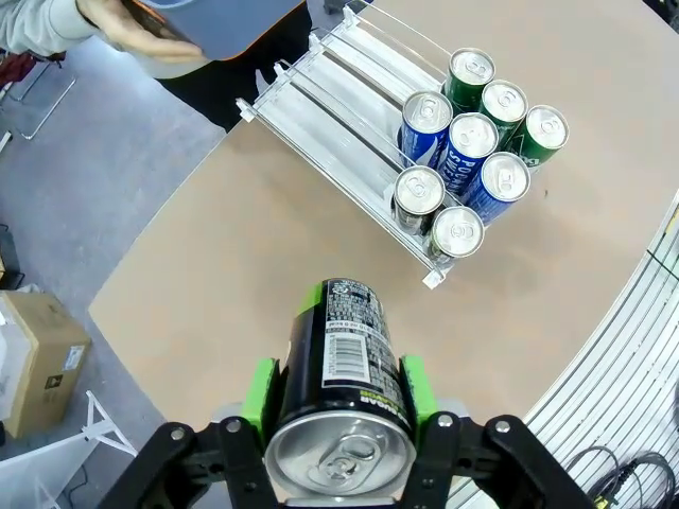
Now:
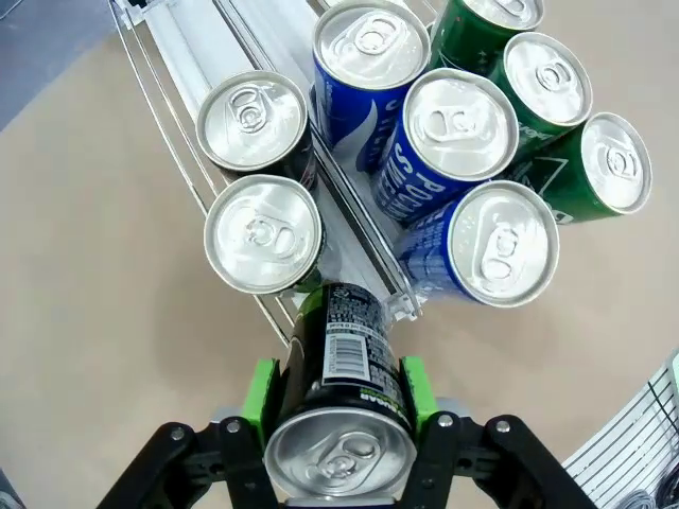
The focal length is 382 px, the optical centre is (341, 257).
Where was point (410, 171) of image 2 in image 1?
[458, 160]
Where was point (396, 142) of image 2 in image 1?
[449, 150]
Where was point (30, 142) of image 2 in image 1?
[198, 208]
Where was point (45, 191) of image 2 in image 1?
[225, 236]
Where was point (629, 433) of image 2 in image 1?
[666, 308]
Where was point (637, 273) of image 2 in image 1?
[610, 183]
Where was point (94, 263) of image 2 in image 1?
[281, 269]
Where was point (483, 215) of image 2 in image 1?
[493, 168]
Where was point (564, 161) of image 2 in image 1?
[523, 135]
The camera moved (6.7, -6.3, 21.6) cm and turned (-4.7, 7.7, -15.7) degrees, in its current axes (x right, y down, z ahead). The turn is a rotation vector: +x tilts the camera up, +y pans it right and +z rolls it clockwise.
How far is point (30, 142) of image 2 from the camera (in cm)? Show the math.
Match in image 1: (198, 208)
Lens distortion: too large to triangulate
Depth ≈ 28.3 cm
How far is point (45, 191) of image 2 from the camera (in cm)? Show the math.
Match in image 1: (225, 236)
Lens distortion: too large to triangulate
Depth ≈ 28.2 cm
